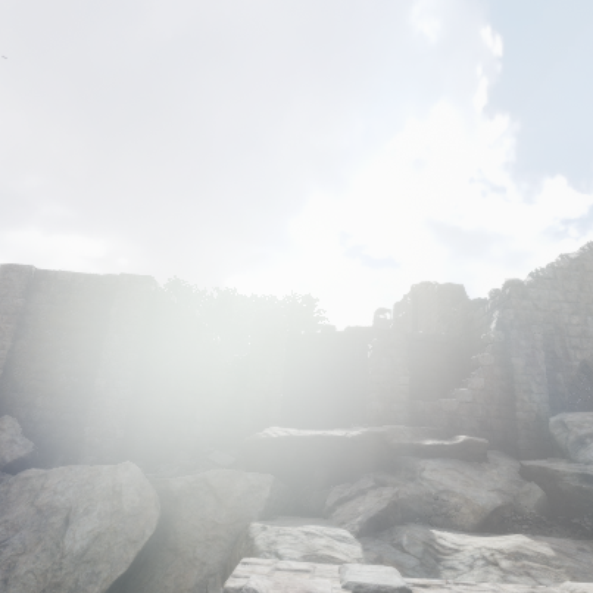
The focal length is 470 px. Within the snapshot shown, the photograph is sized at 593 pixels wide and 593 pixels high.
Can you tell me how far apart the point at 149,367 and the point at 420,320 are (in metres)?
20.4

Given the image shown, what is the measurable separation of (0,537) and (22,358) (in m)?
7.67

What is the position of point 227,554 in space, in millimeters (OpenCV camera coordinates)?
(-1567, 5868, 11152)

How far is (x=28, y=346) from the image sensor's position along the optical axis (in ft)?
58.4

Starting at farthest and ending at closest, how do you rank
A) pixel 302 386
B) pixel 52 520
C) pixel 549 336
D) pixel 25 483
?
pixel 302 386 > pixel 549 336 > pixel 25 483 > pixel 52 520

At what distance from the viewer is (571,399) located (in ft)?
89.9

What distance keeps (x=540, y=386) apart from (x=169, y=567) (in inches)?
553

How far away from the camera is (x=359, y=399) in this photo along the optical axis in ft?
73.1

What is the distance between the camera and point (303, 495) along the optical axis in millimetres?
13468

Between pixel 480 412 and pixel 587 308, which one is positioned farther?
pixel 587 308

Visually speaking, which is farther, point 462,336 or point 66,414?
point 462,336

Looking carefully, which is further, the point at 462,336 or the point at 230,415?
the point at 462,336

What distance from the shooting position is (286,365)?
22989 millimetres

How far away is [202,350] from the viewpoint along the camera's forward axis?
18.0m

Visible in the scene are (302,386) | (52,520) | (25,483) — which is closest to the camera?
(52,520)

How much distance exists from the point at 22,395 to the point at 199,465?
740cm

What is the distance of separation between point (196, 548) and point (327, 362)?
41.4 ft

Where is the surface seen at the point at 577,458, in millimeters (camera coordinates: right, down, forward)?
(8594, 4937, 14576)

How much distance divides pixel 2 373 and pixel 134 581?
10.1 meters

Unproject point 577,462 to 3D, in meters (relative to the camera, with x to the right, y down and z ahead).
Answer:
(8.57, 5.06, 14.54)

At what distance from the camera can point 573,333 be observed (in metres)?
18.9

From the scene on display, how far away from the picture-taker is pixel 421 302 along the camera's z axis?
1279 inches

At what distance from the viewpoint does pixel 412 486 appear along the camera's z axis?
13376mm
